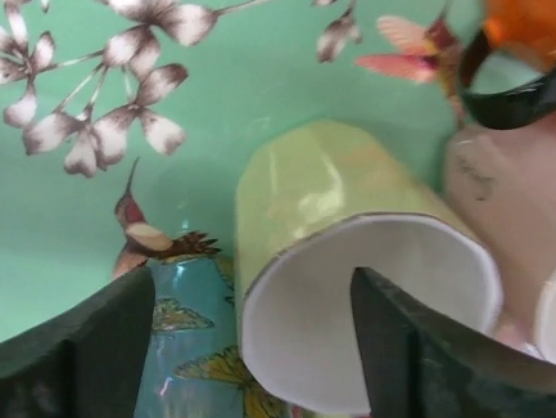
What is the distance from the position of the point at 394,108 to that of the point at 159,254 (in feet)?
0.467

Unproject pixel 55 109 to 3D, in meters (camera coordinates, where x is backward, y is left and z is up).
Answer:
(-0.226, 0.102, 0.045)

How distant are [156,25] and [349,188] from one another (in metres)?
0.119

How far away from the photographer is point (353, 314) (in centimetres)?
15.5

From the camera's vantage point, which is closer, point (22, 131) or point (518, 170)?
point (518, 170)

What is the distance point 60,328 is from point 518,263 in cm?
15.0

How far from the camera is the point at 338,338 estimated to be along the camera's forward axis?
188mm

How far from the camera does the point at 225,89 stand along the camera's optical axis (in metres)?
0.231

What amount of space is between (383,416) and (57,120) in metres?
0.190

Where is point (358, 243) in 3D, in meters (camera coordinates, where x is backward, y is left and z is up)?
(-0.186, -0.029, -0.013)

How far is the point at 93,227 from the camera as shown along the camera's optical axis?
0.843ft

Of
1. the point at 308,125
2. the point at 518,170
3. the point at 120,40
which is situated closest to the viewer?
the point at 518,170

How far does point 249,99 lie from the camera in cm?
23.5

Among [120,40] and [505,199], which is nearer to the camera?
[505,199]

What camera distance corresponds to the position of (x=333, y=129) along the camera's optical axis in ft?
0.751

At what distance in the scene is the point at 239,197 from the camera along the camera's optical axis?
0.713ft

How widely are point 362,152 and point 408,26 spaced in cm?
7.6

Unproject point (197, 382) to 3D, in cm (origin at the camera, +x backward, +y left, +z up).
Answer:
(-18.7, 3.0, -6.5)

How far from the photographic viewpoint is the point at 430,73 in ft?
0.786

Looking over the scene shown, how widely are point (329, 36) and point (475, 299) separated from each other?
129 mm

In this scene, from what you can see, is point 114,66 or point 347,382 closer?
point 347,382

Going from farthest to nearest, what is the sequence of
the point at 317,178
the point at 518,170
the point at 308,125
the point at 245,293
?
1. the point at 308,125
2. the point at 518,170
3. the point at 317,178
4. the point at 245,293

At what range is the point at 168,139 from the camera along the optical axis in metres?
0.239
